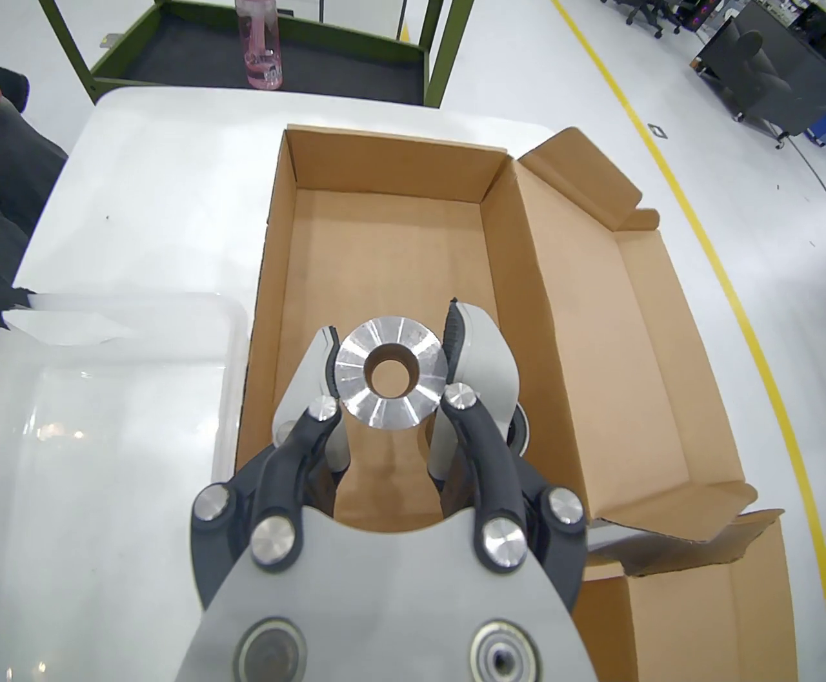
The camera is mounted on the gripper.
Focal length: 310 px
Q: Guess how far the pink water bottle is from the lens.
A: 540 mm
